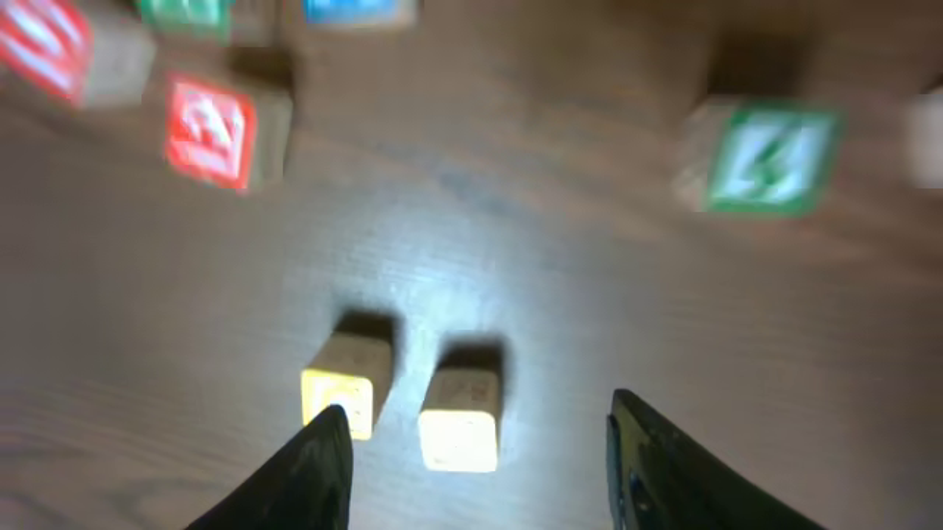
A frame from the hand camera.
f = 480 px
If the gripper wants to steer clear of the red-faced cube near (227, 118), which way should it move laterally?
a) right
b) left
a

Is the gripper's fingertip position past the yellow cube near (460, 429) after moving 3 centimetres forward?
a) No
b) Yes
a

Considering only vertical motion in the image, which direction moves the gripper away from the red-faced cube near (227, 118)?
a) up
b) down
b

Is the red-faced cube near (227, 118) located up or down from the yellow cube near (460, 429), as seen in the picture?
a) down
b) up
b

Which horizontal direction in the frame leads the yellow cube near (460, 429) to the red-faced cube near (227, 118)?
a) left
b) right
a

